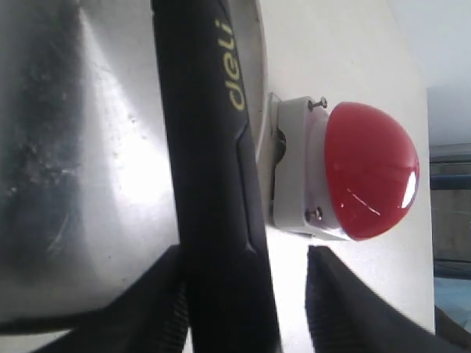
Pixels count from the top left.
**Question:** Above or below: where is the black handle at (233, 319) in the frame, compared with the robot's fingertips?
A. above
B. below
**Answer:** B

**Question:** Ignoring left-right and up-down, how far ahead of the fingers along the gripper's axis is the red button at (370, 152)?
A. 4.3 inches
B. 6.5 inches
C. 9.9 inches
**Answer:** A

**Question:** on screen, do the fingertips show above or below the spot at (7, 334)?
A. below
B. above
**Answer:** B

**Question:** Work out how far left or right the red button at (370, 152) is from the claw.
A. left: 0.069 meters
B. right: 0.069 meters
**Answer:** B

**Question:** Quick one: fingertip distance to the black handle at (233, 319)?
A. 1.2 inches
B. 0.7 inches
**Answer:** A

